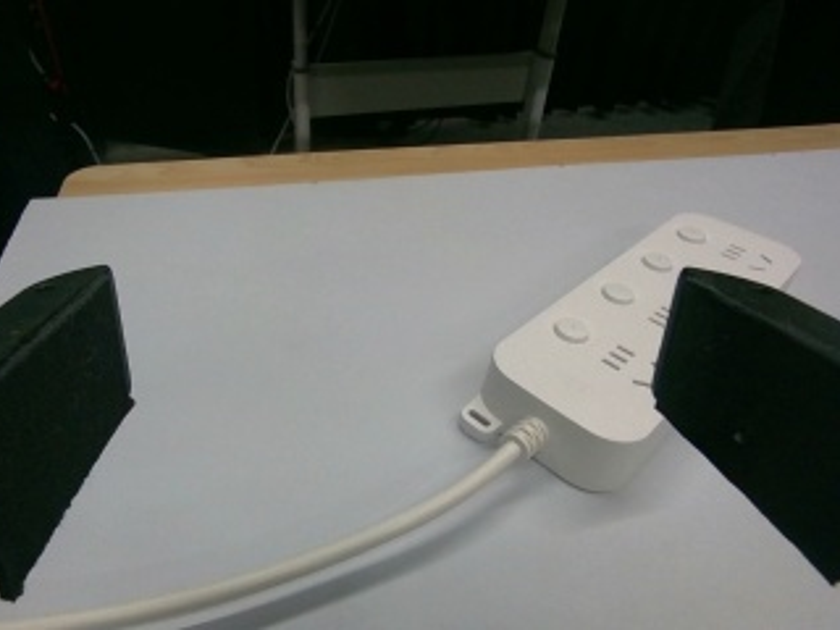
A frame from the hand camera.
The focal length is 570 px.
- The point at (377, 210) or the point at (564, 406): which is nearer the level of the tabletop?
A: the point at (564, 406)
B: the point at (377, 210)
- B
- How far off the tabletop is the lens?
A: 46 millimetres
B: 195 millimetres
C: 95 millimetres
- B
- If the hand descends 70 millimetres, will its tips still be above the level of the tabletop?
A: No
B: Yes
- B
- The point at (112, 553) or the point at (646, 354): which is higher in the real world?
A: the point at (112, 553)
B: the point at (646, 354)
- B
